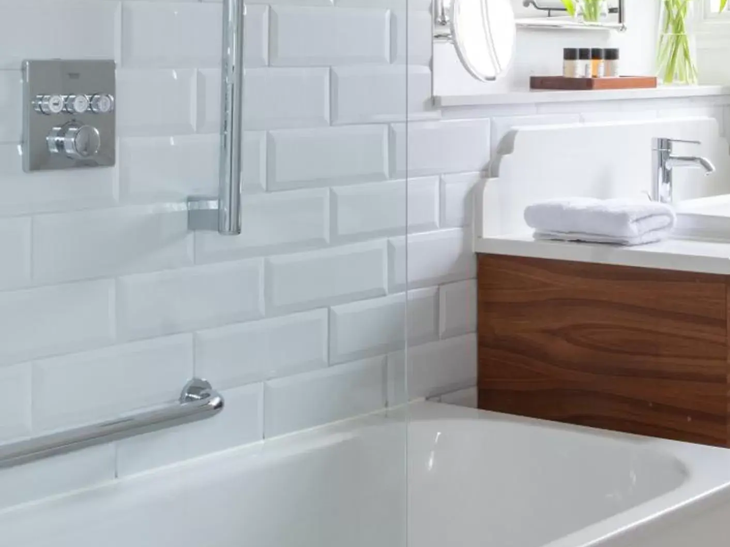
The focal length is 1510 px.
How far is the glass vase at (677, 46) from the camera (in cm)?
364.8
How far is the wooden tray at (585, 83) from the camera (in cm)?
326.0
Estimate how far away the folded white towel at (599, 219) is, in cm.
280.3
